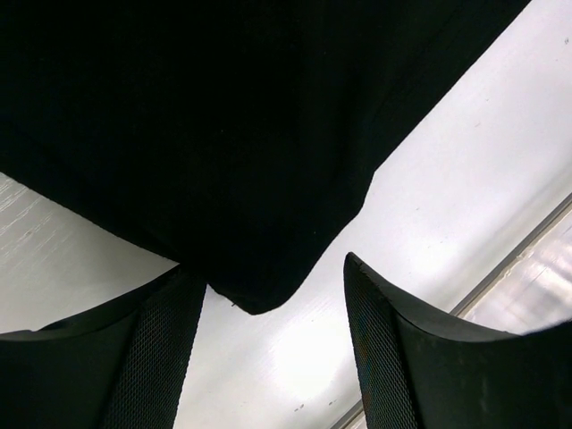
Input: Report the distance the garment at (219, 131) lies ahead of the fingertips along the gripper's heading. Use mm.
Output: 17 mm
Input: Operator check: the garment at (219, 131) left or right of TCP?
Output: Left
